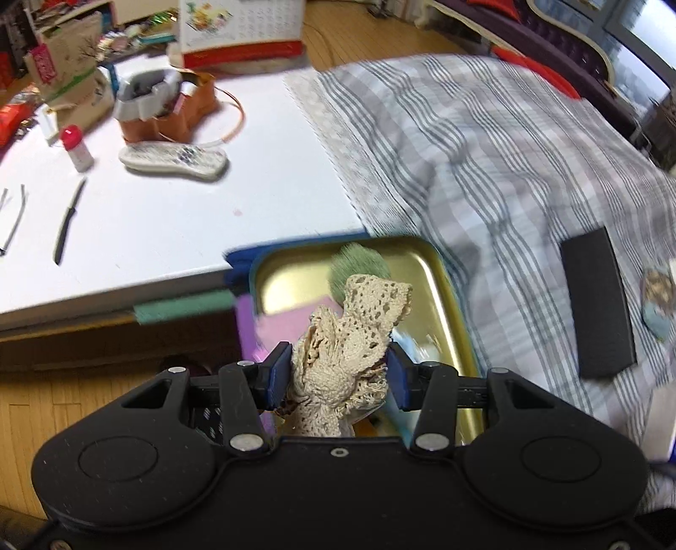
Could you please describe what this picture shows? A black gripper holds a bunched piece of cream crochet fabric over a gold-coloured tin, with a white table on the left and a plaid cloth on the right.
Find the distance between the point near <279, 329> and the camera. 249 mm
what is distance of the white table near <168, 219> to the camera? 349 mm
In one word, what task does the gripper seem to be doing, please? Tidying
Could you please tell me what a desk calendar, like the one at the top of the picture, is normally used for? It is used for keeping track of dates.
